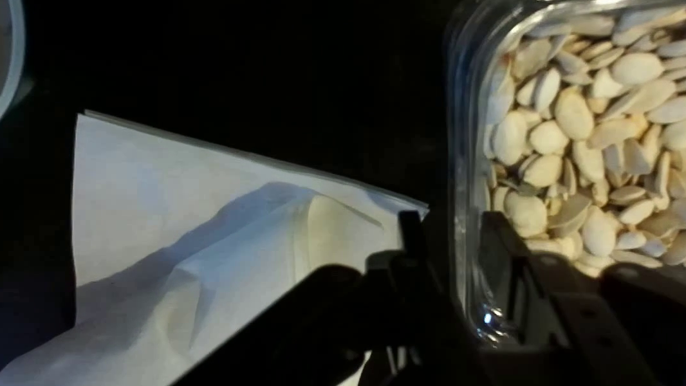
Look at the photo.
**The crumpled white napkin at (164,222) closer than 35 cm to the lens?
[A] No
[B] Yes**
B

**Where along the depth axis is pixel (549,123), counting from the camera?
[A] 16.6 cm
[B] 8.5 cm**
A

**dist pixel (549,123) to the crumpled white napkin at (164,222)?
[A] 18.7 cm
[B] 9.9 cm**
A

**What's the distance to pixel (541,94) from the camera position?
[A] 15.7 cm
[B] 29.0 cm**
A

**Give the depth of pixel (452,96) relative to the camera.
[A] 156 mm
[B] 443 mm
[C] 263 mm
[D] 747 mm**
A

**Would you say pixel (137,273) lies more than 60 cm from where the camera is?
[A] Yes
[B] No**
B

